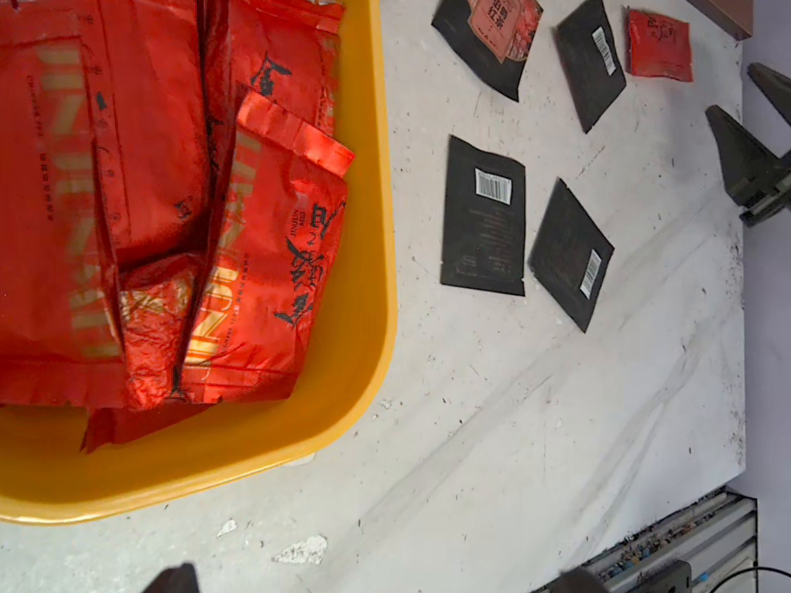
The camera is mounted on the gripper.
Q1. From the image, estimate how long the reddish-brown sachet @ (276, 241) really is. Measure in centimeters. Roughly is fine. Number only.
A1. 11

Q2. Please report the distance between the lens and the barcode label @ (493, 186). Measure in centimeters. Roughly is fine. Number only.
A2. 36

